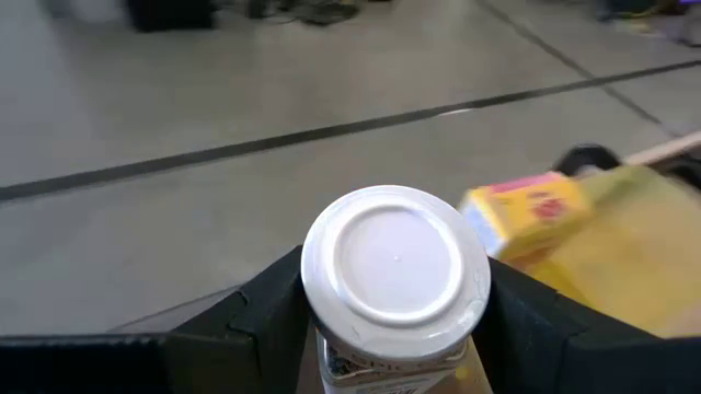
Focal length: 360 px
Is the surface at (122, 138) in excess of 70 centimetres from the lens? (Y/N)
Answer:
Y
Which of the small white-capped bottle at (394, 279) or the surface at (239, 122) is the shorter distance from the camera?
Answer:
The small white-capped bottle at (394, 279)
